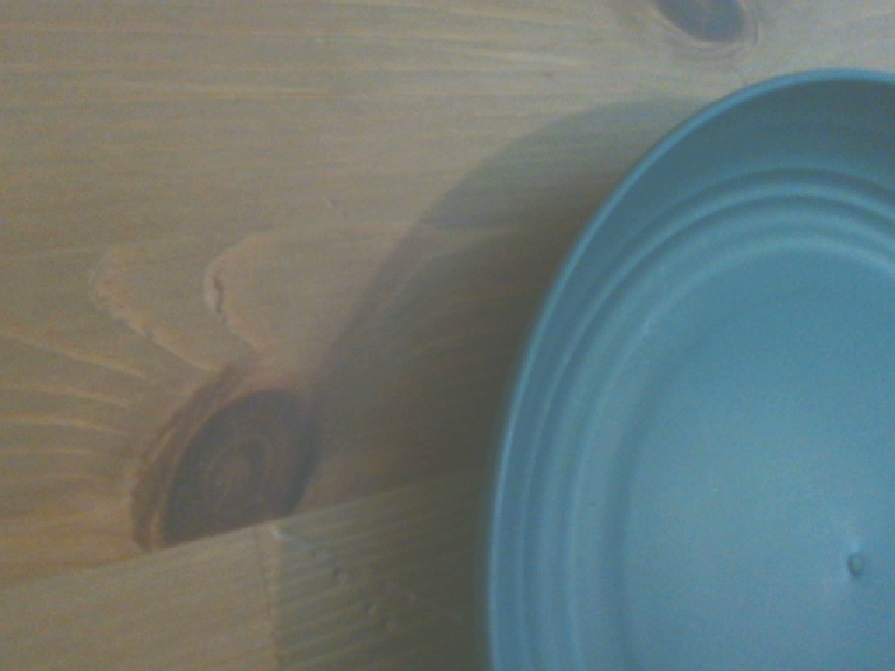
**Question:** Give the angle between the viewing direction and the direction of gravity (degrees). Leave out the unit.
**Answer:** 26

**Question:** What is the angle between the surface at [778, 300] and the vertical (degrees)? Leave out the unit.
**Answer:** 79

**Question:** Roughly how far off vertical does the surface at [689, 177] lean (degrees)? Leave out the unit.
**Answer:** 42

